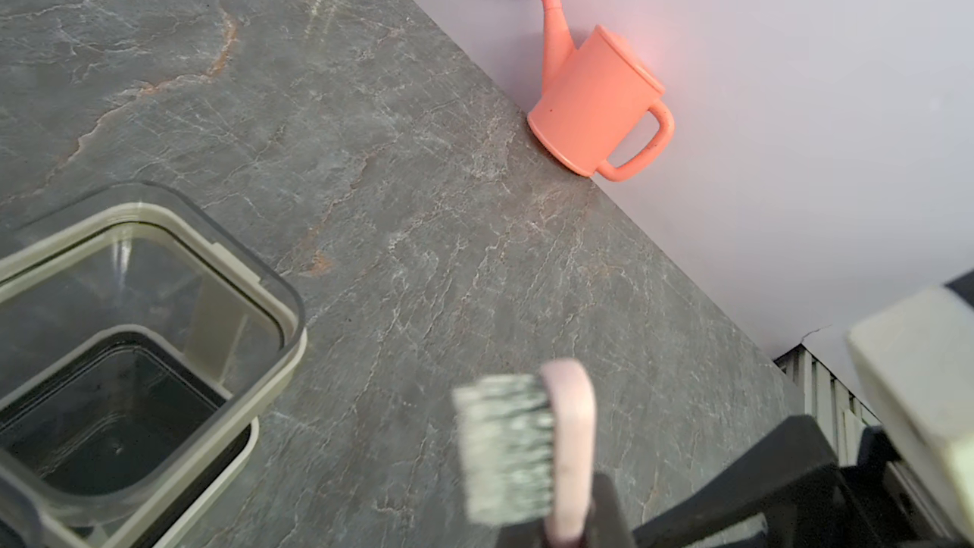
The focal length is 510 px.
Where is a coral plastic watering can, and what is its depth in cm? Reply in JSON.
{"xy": [600, 89], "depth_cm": 50.3}
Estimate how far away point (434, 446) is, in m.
0.286
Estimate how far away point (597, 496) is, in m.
0.079
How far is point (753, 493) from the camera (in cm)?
13.7
